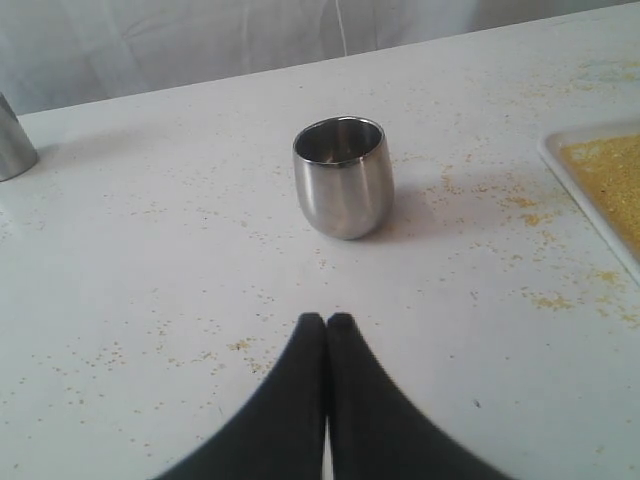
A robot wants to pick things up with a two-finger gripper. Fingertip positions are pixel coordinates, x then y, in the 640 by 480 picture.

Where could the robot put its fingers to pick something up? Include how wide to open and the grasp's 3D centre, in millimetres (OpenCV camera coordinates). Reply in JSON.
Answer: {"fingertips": [[283, 184], [403, 165]], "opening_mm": 90, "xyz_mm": [18, -32, 365]}

